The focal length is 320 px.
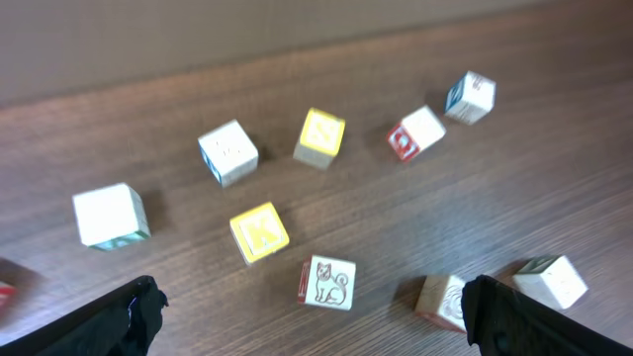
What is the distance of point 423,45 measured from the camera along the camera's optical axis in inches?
13.55

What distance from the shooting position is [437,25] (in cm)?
36.1

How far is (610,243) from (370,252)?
0.253 m

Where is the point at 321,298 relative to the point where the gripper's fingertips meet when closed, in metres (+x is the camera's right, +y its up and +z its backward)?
(0.004, -0.042, -0.109)

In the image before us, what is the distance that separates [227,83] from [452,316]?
25.1cm

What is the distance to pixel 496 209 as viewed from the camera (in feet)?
0.967

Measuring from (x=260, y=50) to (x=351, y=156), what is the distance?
0.404 feet

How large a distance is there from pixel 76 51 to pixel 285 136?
0.503 ft

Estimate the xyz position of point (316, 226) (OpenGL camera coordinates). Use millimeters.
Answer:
(-1, -37, -251)

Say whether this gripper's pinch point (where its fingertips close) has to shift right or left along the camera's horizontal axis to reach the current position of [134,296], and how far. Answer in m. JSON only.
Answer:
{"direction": "left", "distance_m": 0.047}

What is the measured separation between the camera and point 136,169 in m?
0.234

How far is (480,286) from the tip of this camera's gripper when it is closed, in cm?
4.8

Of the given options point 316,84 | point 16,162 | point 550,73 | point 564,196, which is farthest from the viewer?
point 550,73

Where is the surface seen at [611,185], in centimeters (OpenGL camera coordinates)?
(31.4, -0.7, -33.9)

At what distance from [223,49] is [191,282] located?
18.3 centimetres

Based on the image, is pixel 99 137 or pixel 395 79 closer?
pixel 99 137

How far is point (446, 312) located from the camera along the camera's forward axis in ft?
0.719

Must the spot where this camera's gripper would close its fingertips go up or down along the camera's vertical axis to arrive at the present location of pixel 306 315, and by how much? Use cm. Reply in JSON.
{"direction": "down", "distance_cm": 6.4}

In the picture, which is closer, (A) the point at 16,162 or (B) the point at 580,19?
(A) the point at 16,162

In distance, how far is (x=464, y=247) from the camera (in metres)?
0.274

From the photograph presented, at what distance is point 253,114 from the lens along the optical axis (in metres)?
0.271

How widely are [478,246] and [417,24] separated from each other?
9.57 inches

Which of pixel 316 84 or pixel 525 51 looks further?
pixel 525 51

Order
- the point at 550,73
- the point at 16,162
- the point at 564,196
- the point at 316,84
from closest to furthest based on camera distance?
1. the point at 16,162
2. the point at 316,84
3. the point at 564,196
4. the point at 550,73

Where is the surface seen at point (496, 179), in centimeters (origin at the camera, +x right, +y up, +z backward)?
(17.1, 0.0, -30.6)

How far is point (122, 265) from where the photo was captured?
0.212 meters

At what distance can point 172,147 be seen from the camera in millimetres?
246
